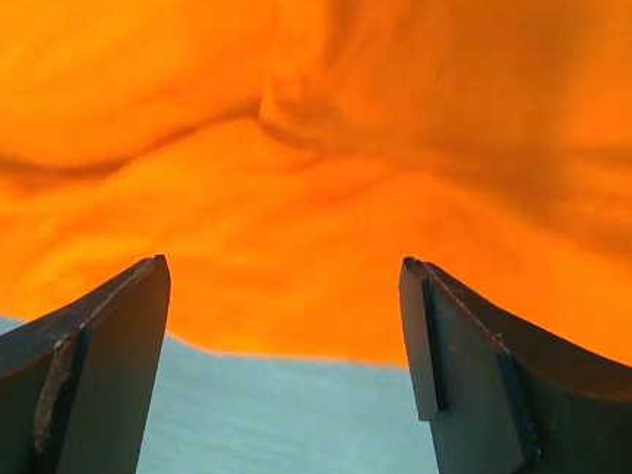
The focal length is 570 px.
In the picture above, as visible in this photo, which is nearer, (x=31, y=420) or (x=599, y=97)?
(x=31, y=420)

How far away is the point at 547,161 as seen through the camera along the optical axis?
169 mm

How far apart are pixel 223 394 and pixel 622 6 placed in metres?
0.242

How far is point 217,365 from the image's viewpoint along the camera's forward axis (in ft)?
0.950

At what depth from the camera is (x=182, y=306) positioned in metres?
0.269

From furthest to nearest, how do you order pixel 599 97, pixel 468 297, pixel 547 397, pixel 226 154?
1. pixel 226 154
2. pixel 599 97
3. pixel 468 297
4. pixel 547 397

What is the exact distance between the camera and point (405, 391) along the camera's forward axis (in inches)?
9.54

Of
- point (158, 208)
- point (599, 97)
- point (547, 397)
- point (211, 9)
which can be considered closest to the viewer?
point (547, 397)

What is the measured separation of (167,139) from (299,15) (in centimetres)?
8.1

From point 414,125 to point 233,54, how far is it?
0.072m

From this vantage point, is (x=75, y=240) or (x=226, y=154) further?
(x=75, y=240)

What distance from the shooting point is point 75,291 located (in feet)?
1.001

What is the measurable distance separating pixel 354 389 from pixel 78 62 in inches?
7.36

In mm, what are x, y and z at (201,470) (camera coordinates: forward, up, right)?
(333, -133, -66)

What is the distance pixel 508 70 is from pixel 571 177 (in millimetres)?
36

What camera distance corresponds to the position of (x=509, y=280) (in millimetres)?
191

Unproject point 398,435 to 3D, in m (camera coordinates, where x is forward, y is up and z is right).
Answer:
(0.254, -0.085, 0.035)

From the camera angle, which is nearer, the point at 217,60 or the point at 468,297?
the point at 468,297

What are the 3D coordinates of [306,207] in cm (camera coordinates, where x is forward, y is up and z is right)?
(21.3, 1.1, -0.4)

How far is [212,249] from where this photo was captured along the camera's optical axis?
0.813ft

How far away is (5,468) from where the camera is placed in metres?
0.068

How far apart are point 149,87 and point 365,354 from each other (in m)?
0.138

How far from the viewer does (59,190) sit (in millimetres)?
264
